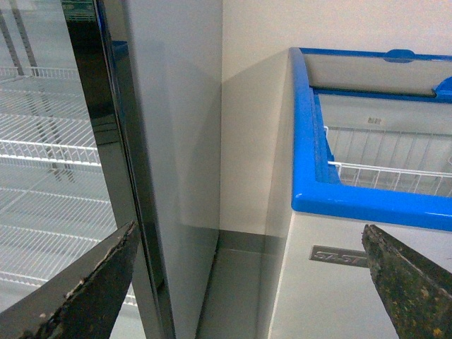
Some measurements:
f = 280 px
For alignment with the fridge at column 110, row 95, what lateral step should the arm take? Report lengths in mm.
left: 114 millimeters
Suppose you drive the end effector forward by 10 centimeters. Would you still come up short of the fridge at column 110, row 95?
yes
